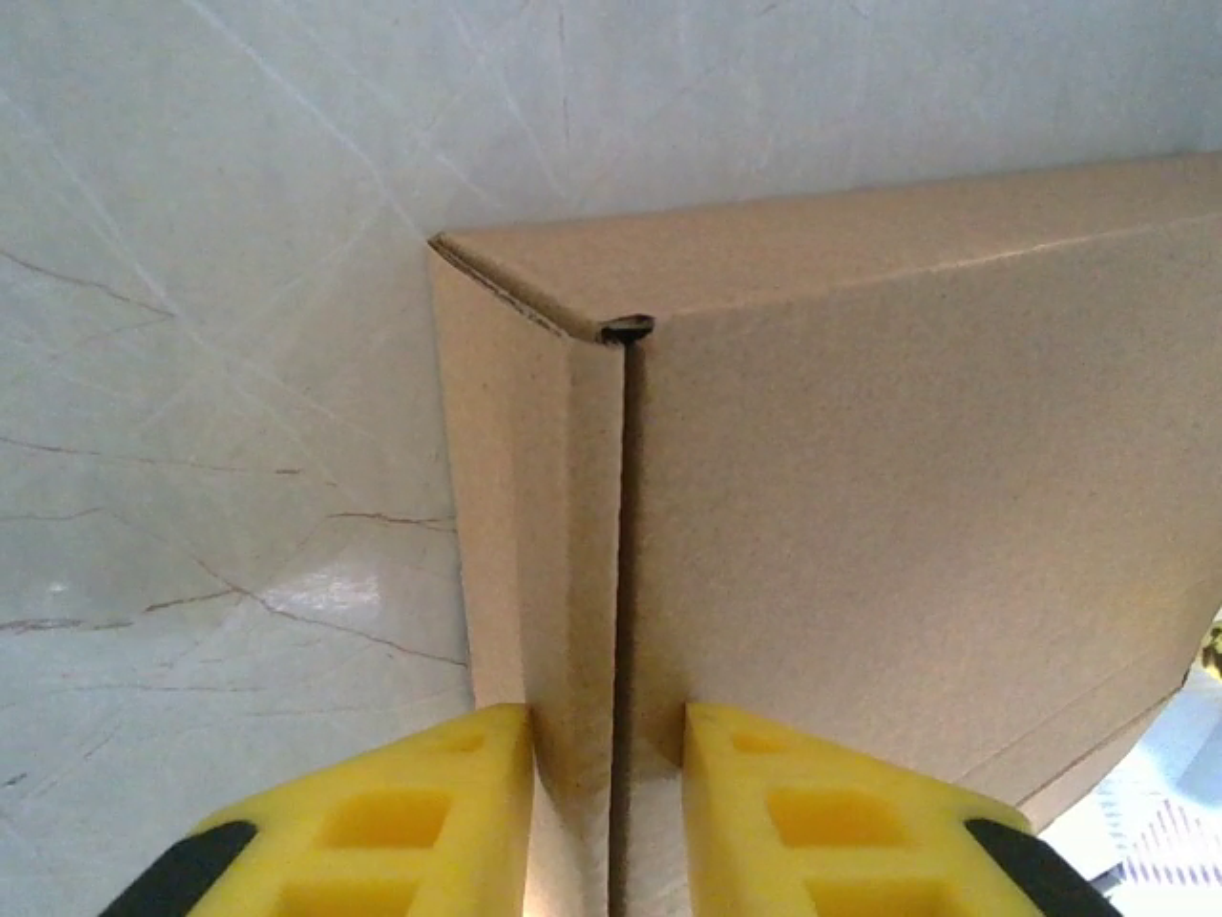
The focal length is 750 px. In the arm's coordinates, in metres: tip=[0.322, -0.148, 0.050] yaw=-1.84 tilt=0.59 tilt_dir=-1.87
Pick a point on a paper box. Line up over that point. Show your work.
Paper box: pixel (879, 478)
Spot straight below the gripper: (606, 744)
Offset right in the picture ~ 0.036 m
Offset up in the picture ~ 0.030 m
Picture right, in the arm's axes = (cos(yaw), sin(yaw)) = (cos(-1.84), sin(-1.84)) = (-0.266, -0.964)
Picture up, in the arm's axes = (-sin(yaw), cos(yaw)) = (0.964, -0.266)
Move = offset right * picture right + offset up * picture up = 0.036 * (-0.266, -0.964) + 0.030 * (0.964, -0.266) = (0.019, -0.043) m
New position = tip + move = (0.322, -0.148) + (0.019, -0.043) = (0.341, -0.191) m
Distance to move = sqrt(0.019**2 + (-0.043)**2) = 0.047 m
Already lined up (within 0.02 m)? 0.047 >= 0.02, so no
